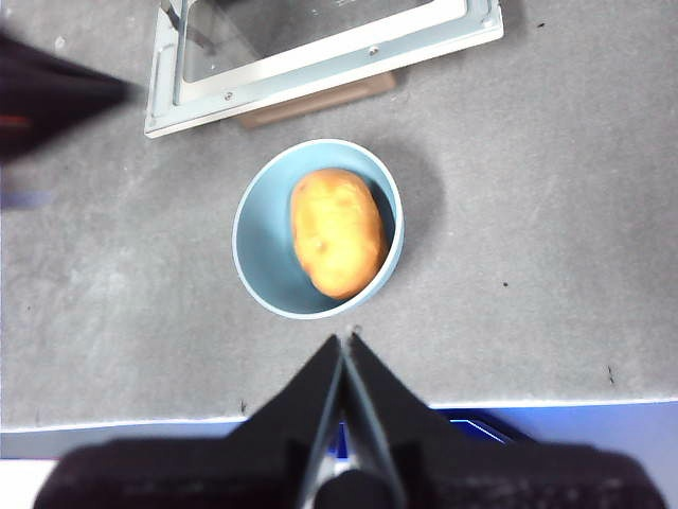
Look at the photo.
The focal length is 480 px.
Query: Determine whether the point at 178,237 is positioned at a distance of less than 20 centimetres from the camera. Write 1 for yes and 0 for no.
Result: 0
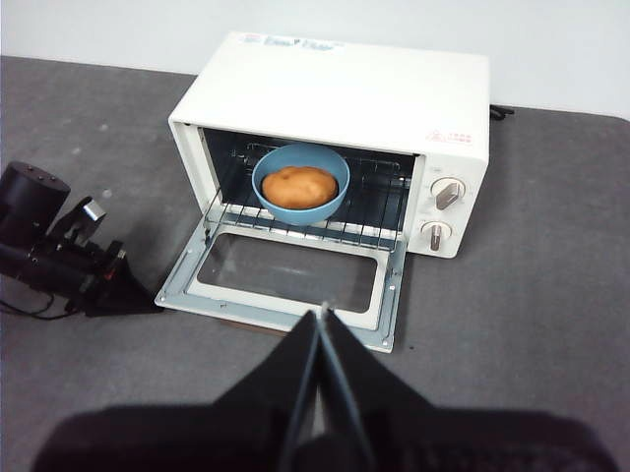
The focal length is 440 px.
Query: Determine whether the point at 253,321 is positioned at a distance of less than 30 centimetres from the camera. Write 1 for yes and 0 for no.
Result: 0
